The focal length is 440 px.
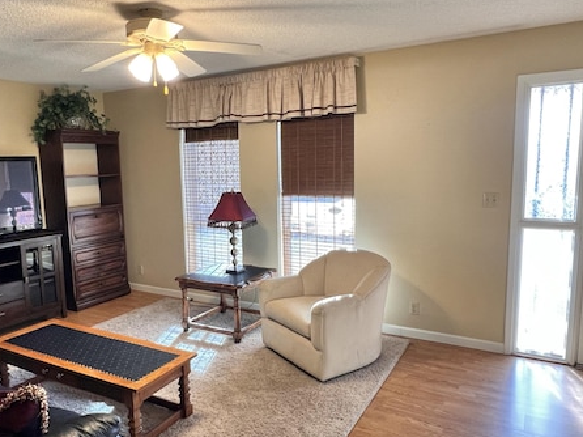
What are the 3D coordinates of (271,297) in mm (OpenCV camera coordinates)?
(-173, 643, 3603)

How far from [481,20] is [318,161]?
167cm

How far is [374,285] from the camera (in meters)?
3.30

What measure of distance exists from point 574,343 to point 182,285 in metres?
3.11

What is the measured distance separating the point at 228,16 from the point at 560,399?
3.17 metres

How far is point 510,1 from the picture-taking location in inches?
109

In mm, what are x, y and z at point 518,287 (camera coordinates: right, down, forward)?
(1714, 526, 3556)

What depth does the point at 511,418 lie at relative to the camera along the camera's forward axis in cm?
273

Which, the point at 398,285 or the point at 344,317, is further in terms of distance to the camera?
the point at 398,285

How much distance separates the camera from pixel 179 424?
2.55 meters

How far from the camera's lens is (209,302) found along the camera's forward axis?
486cm

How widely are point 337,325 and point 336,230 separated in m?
1.29

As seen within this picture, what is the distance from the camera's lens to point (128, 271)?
540 centimetres

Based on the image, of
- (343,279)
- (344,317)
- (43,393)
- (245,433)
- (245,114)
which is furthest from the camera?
(245,114)

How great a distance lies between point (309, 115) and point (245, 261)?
5.33 ft

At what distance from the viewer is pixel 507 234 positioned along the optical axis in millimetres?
3541

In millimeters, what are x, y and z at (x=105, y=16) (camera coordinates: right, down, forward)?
(-1131, -1222, 2617)

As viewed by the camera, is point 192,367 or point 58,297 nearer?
point 192,367

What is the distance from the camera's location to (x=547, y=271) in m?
3.49

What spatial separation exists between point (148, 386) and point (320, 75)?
288 centimetres

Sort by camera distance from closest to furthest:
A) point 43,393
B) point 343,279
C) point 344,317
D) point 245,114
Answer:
point 43,393, point 344,317, point 343,279, point 245,114

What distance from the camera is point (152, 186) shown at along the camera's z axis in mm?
5070

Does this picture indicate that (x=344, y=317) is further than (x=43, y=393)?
Yes
